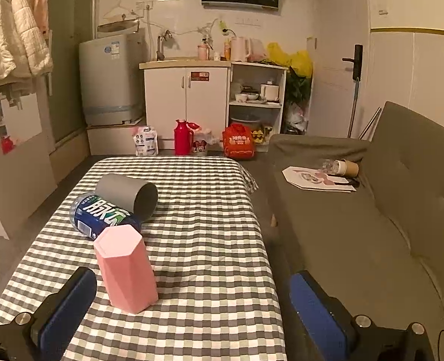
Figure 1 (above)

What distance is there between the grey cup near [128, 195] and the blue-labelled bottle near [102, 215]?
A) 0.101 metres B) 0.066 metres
B) 0.066 metres
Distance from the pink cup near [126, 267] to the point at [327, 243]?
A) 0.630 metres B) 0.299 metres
A) 0.630 metres
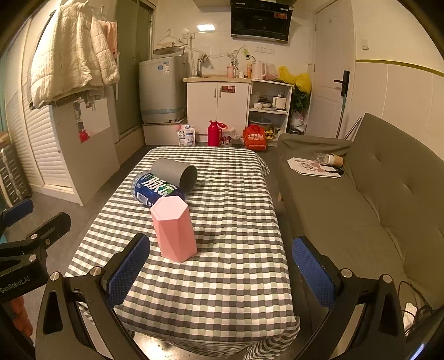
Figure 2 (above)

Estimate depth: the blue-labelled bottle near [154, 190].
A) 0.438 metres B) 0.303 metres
B) 0.303 metres
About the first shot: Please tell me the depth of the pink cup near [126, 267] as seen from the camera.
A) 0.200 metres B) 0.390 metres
A) 0.200 metres
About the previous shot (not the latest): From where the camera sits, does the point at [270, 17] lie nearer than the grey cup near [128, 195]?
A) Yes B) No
B) No
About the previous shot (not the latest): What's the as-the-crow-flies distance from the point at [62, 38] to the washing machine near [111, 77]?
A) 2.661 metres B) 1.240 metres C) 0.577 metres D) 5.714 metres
C) 0.577 metres
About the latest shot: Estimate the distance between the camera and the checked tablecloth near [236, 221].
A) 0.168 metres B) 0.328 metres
B) 0.328 metres
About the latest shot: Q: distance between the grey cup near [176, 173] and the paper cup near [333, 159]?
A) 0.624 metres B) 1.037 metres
B) 1.037 metres
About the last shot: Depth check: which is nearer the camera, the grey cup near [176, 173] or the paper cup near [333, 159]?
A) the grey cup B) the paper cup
A) the grey cup
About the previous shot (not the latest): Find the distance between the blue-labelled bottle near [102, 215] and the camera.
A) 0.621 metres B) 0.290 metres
B) 0.290 metres
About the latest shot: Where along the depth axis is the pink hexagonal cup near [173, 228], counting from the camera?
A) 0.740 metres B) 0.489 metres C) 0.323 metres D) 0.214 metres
D) 0.214 metres
